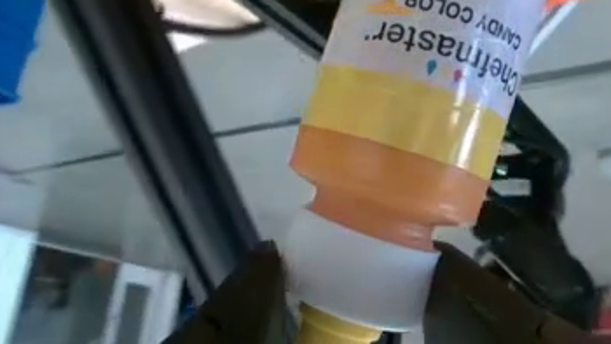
Going by depth from the camera, is the surface at x=48, y=67 the nearer one relative to the surface at x=77, y=334? Write 1 for yes and 0 for no.
Answer:
1
For the surface at x=34, y=290 and the surface at x=44, y=128, whose distance to the camera is larger?
Answer:
the surface at x=34, y=290
Distance of the surface at x=269, y=0 from the lens in meters? Round it.
Answer:
roughly 0.3 m
Range to the surface at x=74, y=226 in meters? Round it.
Answer:
roughly 4.3 m
How far back from the lens is the surface at x=60, y=341 in meters? Round it.
Answer:
roughly 4.1 m
